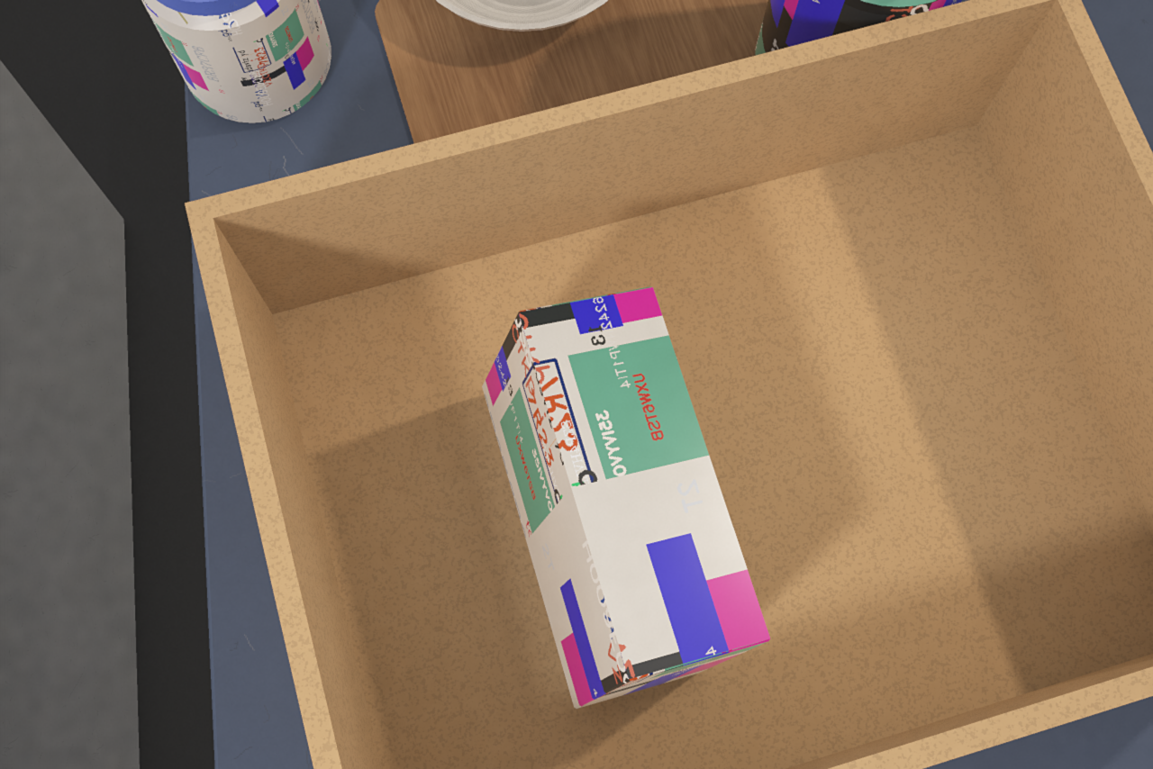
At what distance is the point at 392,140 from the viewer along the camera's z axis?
0.687 meters

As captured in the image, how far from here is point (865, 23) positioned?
584 mm

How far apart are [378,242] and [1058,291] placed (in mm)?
337

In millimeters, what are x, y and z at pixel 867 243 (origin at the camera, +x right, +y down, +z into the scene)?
(150, -72, 670)

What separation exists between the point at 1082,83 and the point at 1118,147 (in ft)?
0.116

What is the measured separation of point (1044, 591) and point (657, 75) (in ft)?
1.076

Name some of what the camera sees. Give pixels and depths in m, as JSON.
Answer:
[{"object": "box", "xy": [618, 497], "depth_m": 0.529}]

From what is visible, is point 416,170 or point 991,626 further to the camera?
point 991,626

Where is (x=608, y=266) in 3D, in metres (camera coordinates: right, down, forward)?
(0.016, -0.060, 0.664)

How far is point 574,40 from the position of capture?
27.69 inches

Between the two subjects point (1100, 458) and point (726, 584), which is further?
point (1100, 458)

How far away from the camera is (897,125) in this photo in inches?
25.99

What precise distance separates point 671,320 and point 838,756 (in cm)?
22.6

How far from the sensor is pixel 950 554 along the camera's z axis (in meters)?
0.624

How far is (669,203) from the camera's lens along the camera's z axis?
26.36 inches

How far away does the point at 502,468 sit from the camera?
2.077 ft

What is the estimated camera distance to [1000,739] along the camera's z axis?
48.5cm

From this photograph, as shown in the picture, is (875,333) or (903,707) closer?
(903,707)
